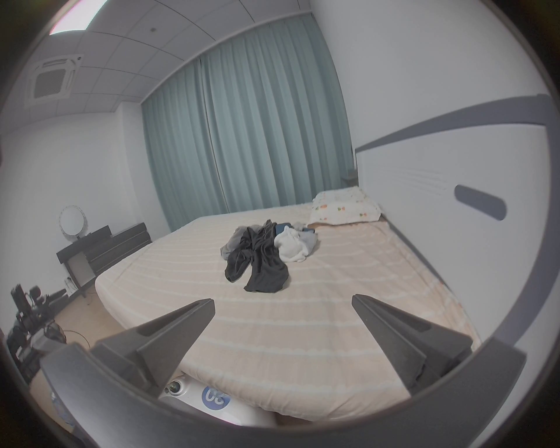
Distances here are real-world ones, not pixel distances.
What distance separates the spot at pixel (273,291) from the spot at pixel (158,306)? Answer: about 0.47 m
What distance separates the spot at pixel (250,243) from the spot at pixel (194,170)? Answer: about 1.91 m
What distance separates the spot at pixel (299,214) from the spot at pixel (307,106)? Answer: about 1.25 m
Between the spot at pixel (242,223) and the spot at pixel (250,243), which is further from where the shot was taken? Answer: the spot at pixel (242,223)
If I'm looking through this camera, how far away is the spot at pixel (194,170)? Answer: about 2.00 m
